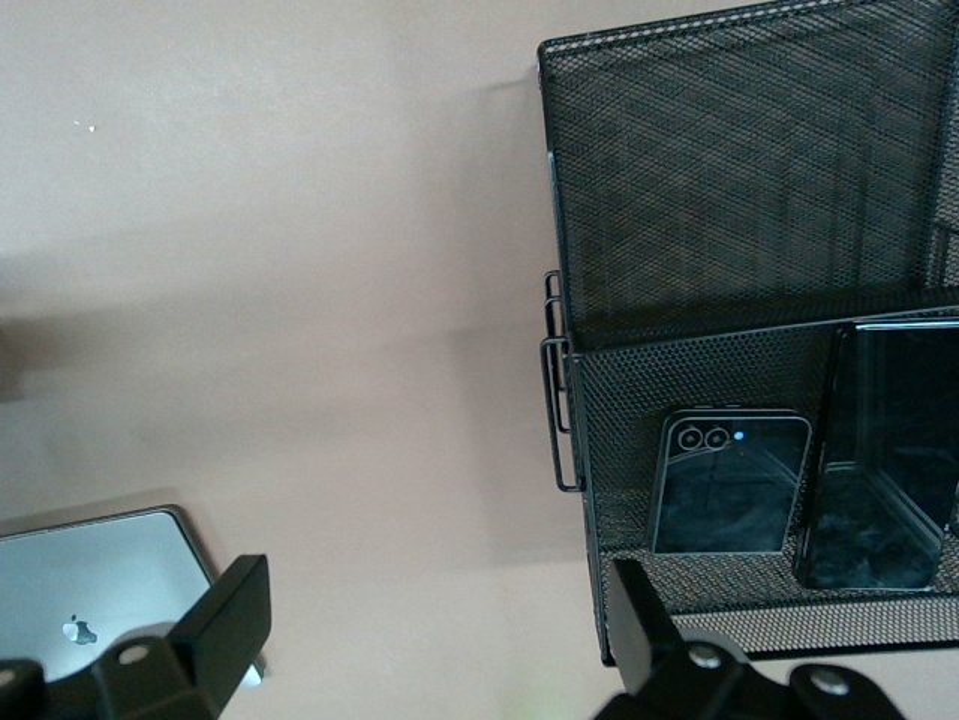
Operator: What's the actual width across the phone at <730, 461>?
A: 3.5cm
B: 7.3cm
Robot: B
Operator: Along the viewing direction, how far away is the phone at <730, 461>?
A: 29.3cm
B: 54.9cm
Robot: A
